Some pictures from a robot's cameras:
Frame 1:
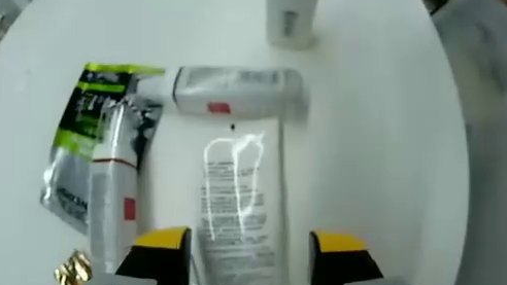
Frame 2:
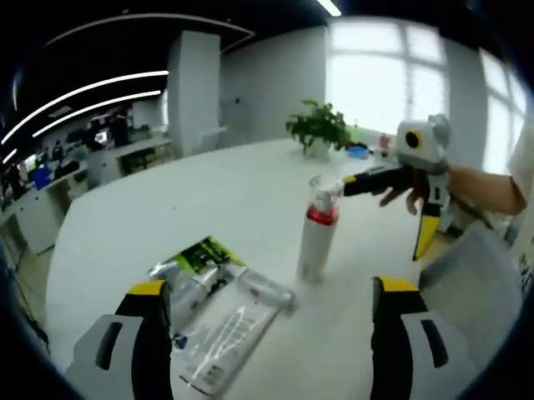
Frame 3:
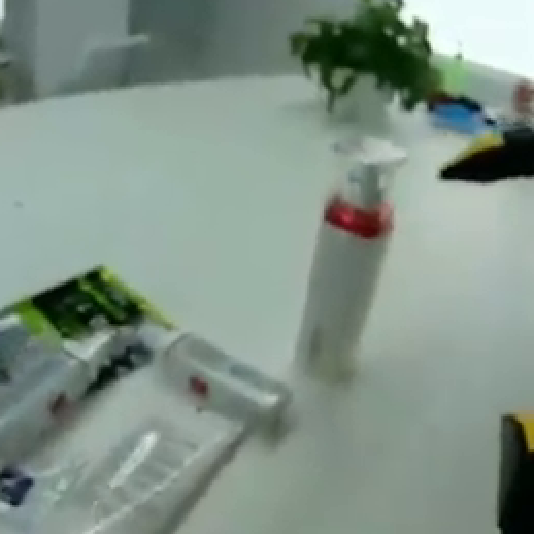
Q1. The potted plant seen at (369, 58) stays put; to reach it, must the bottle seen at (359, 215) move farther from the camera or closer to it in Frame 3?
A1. farther

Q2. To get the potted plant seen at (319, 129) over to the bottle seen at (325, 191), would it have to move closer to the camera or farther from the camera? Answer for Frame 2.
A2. closer

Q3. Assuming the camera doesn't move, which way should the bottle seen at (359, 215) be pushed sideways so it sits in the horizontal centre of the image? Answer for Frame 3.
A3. left

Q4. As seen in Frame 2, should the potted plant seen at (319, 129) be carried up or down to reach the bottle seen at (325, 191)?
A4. down

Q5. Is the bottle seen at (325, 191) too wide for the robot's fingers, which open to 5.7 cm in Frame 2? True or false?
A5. False.

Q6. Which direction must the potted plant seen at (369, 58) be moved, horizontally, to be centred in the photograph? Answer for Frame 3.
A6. left

